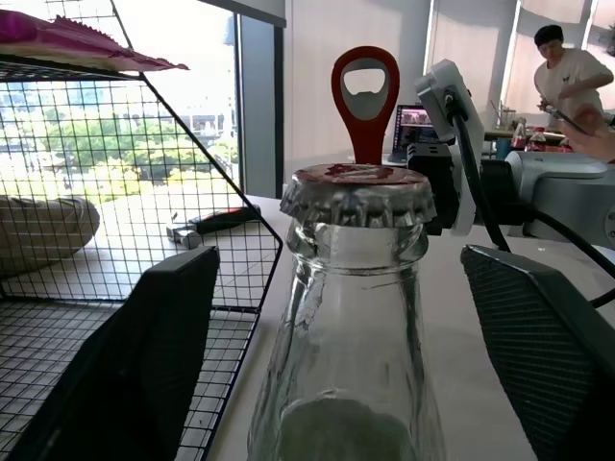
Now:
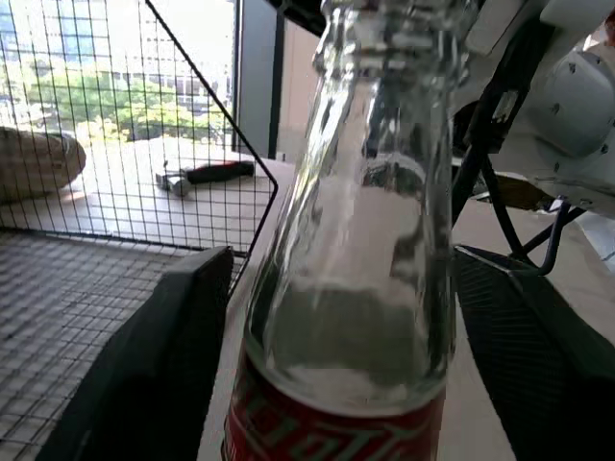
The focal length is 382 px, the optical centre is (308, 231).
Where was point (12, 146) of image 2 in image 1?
[30, 217]
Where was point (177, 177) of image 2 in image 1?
[186, 230]
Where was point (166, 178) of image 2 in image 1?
[176, 231]
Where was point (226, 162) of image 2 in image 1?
[230, 210]
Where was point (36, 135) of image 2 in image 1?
[51, 203]
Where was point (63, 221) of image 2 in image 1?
[80, 287]
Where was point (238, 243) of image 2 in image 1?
[248, 299]
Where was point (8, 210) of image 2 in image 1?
[27, 280]
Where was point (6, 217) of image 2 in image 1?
[26, 287]
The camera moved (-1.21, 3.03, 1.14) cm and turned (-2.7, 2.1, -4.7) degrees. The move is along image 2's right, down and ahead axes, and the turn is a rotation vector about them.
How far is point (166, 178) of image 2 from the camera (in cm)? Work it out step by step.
Same point in image 1: (176, 231)
Lens distortion: small
Without the rotation = (176, 231) rotated by (2.7, -2.1, 4.7) degrees = (161, 201)
Parallax in y = 201 - 178 = 23 px
Pixels from centre = 201 - 231 = -30 px
Depth = (focal length · move down - pixels from centre · move ahead) / parallax = (382 · 3.03 - (-30) · 1.14) / 23 = (1157.46 - (-34.2)) / 23 = 1191.66 / 23 = 51.8 cm
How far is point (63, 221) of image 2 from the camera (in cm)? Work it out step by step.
Same point in image 1: (80, 287)
Lens distortion: small
Without the rotation = (80, 287) rotated by (2.7, -2.1, 4.7) degrees = (59, 250)
Parallax in y = 250 - 221 = 29 px
Pixels from centre = 250 - 231 = 19 px
Depth = (focal length · move down - pixels from centre · move ahead) / parallax = (382 · 3.03 - 19 · 1.14) / 29 = (1157.46 - 21.66) / 29 = 1135.8 / 29 = 39.2 cm
